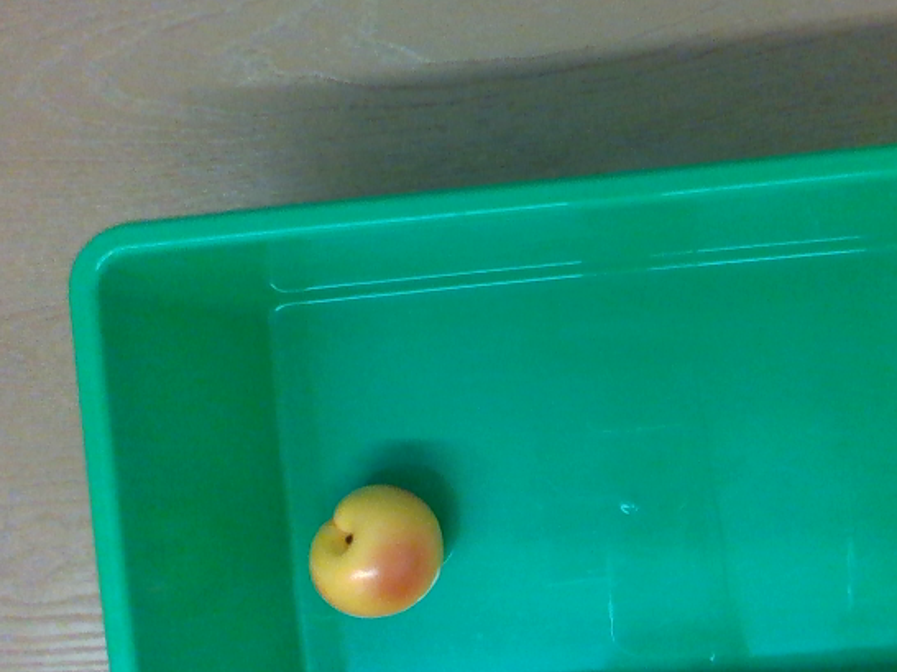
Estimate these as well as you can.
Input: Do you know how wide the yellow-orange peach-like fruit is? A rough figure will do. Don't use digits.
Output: Sixty-one millimetres
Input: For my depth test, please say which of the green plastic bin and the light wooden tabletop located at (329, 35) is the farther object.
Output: The light wooden tabletop
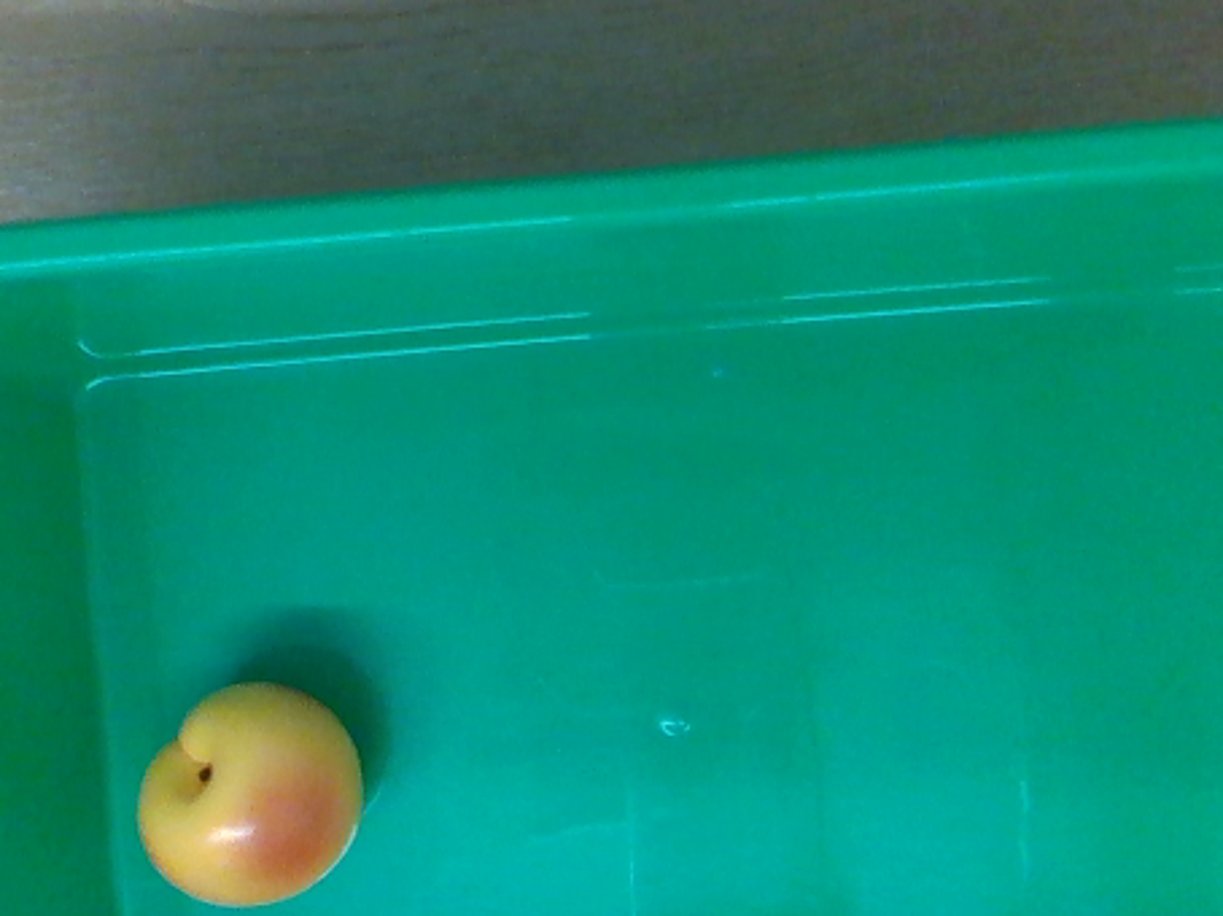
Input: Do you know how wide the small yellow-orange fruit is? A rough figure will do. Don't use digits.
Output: Fifty-six millimetres
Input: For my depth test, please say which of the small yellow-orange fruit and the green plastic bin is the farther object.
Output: The small yellow-orange fruit
